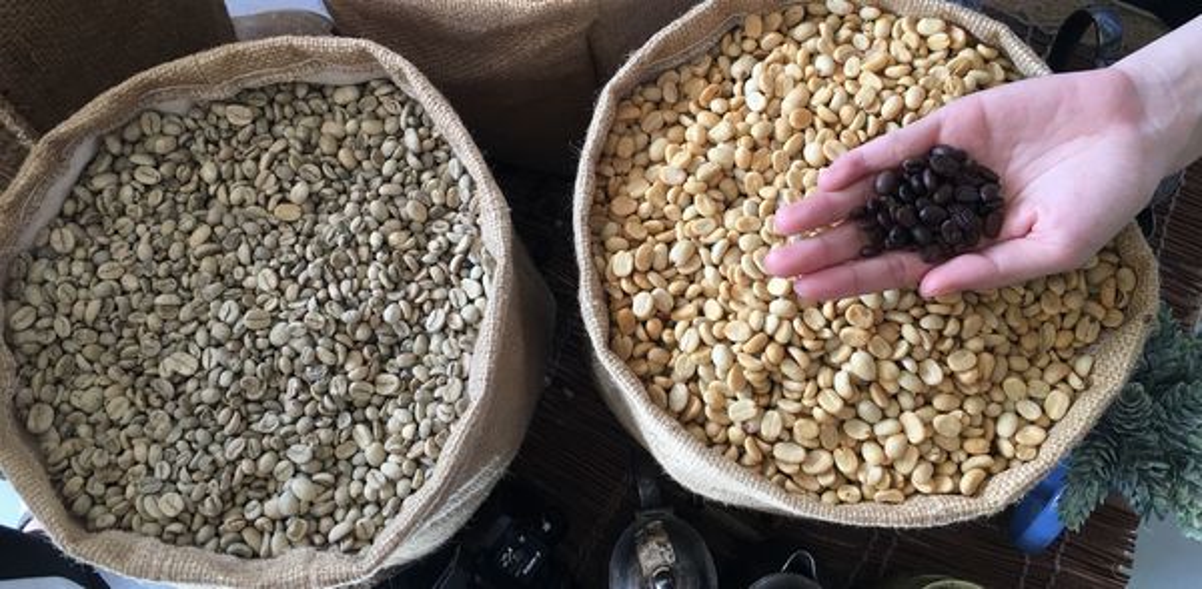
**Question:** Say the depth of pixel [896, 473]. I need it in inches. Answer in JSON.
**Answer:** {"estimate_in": 29.1}

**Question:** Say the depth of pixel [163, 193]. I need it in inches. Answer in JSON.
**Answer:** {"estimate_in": 31.7}

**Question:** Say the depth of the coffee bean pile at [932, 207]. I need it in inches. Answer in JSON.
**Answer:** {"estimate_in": 28.3}

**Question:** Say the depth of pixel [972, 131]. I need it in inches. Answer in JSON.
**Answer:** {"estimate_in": 29.5}

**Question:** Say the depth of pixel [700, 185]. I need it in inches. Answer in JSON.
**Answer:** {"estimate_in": 30.2}

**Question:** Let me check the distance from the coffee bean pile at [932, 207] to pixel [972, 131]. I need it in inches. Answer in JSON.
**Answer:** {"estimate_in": 2.1}

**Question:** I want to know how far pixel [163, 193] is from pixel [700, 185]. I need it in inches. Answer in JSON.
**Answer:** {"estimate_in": 10.5}

